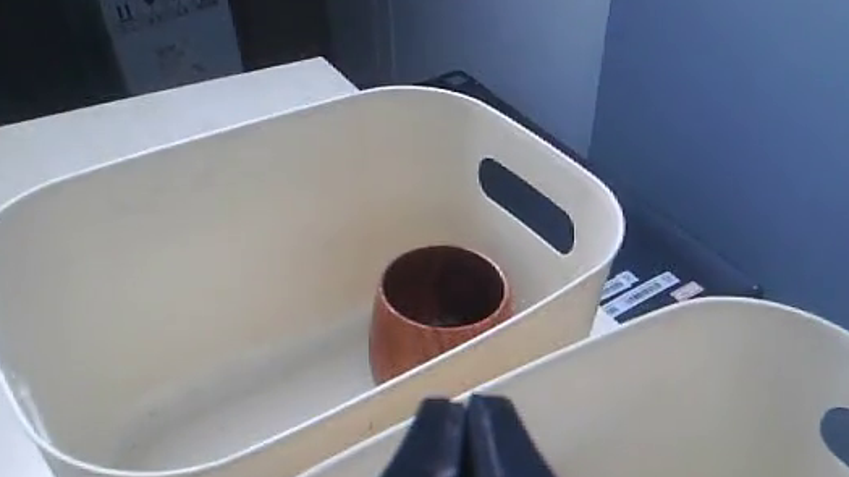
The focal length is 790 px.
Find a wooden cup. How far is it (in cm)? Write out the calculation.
Position in the image: (440, 312)
Edges: (369, 331), (495, 266)
Span in pixels = √((495 − 369)² + (331 − 266)²) = 142 px
Actual span ≈ 7.2 cm
Distance = focal length × actual span / span in pixels = 790 × 7.2 / 142 = 40.1 cm
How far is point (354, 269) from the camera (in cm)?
45.8
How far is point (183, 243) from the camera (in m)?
0.39
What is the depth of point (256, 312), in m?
0.43
